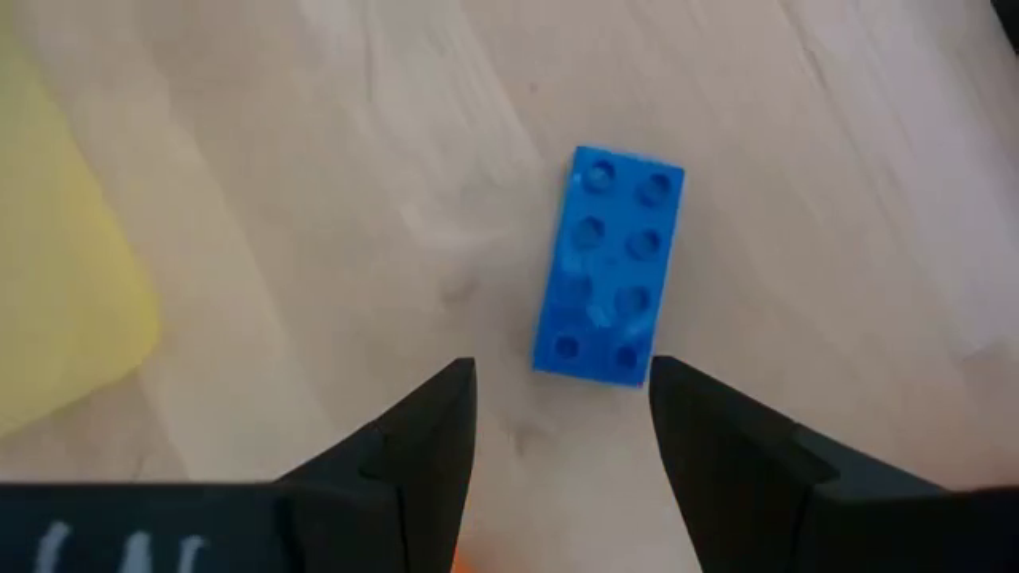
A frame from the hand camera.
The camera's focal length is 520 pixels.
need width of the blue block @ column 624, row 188 About 3.1cm
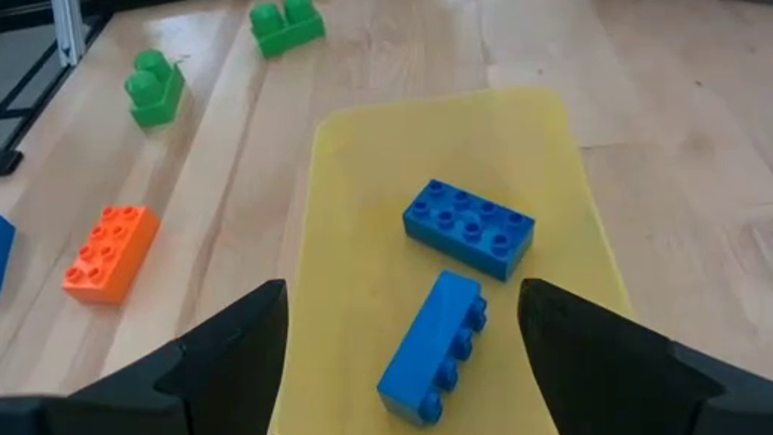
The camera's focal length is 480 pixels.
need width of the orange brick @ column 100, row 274 About 3.6cm
